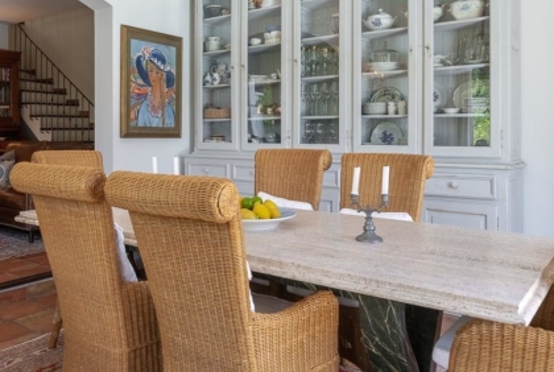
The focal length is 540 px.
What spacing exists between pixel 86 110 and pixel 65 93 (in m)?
0.46

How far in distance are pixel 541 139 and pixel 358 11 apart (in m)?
1.44

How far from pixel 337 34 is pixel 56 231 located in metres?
2.81

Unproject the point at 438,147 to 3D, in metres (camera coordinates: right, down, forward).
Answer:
(1.01, -0.26, 3.56)

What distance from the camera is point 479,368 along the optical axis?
1.45m

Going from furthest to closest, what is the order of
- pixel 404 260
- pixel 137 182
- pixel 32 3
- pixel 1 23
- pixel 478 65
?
pixel 1 23
pixel 32 3
pixel 478 65
pixel 404 260
pixel 137 182

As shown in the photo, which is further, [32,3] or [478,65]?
[32,3]

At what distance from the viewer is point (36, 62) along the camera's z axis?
8779mm

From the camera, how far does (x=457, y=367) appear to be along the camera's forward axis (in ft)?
4.83

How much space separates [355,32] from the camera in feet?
12.4

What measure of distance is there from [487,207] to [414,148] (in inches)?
22.0

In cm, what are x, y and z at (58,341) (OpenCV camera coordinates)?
(-116, 81, 284)

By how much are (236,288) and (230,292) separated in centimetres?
2

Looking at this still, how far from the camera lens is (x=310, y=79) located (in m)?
4.04

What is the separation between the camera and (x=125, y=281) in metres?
1.76

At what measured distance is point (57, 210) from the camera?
5.28 ft

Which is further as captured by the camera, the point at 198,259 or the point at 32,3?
the point at 32,3

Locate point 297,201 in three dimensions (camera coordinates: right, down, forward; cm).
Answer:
(10, 7, 299)

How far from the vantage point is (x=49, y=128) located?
823cm

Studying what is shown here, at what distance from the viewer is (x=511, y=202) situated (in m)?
3.43

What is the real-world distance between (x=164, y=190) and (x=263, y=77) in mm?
3133

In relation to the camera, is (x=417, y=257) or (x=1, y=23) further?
(x=1, y=23)

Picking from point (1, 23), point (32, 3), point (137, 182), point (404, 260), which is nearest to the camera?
point (137, 182)
